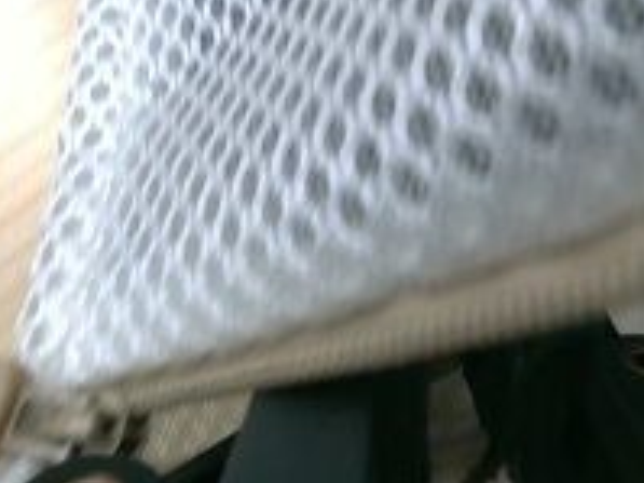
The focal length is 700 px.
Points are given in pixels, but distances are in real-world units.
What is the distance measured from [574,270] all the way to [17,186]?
124mm

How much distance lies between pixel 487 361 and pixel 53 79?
0.408 ft

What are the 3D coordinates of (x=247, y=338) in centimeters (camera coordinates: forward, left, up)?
(7.8, 0.8, -1.0)

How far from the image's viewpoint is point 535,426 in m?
0.077

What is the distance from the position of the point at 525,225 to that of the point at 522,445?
0.027 meters

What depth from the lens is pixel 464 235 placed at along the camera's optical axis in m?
0.067

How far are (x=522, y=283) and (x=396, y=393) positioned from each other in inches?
0.73

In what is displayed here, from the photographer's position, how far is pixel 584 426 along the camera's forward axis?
7.1cm

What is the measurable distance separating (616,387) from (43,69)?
14.4cm

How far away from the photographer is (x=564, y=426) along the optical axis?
76mm

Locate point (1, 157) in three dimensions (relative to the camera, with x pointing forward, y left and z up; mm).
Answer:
(156, 68, 18)

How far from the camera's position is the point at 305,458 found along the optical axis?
6.2 cm

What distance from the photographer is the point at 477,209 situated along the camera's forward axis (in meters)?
0.066

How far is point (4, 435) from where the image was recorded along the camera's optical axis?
0.097 metres

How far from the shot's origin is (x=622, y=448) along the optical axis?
0.205 feet

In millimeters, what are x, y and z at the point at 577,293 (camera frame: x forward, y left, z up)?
(64, -24, -5)

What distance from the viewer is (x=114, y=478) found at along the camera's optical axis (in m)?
0.064
